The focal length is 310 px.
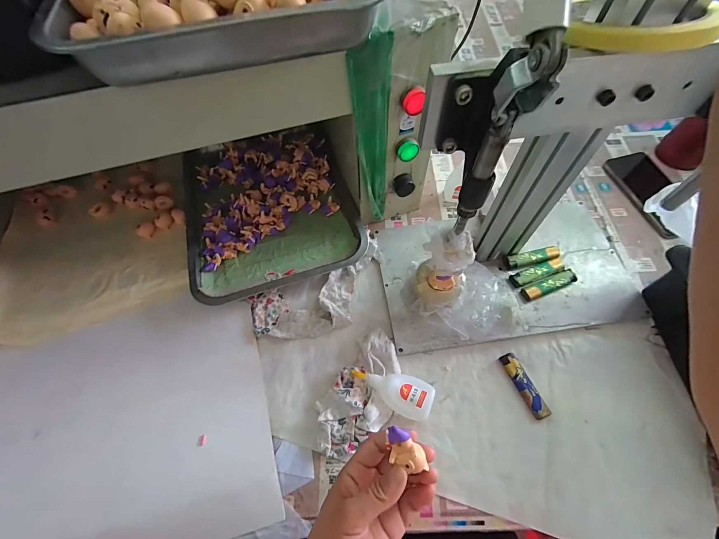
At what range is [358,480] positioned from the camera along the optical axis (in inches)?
11.52

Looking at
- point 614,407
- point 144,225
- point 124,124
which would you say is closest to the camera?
point 614,407

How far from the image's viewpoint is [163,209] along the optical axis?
1.731ft

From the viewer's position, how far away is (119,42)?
0.688ft

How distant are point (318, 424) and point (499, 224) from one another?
1.106 ft

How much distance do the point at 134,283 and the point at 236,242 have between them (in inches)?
6.38

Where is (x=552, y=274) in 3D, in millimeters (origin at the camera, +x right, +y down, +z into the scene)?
(276, 7, 451)

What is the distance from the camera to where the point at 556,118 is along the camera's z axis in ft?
0.803

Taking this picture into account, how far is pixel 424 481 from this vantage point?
27.9cm

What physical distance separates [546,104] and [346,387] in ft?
1.156

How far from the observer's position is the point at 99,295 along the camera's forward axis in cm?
46.8

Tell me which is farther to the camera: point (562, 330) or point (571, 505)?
point (562, 330)

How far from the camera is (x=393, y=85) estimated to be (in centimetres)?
32.5

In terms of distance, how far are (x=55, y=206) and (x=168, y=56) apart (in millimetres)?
481

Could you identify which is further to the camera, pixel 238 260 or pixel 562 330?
pixel 238 260

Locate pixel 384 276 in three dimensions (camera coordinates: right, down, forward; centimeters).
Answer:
(3.8, 1.0, 47.3)

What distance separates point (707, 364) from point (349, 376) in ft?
1.046

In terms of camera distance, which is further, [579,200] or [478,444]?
[579,200]

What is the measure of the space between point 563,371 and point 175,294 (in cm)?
54.6

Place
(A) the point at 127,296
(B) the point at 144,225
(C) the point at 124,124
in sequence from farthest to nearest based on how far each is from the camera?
(C) the point at 124,124, (B) the point at 144,225, (A) the point at 127,296

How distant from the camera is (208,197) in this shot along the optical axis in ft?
1.733

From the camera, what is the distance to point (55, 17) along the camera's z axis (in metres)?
0.227

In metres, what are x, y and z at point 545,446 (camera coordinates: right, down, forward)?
(0.218, 0.207, 0.369)
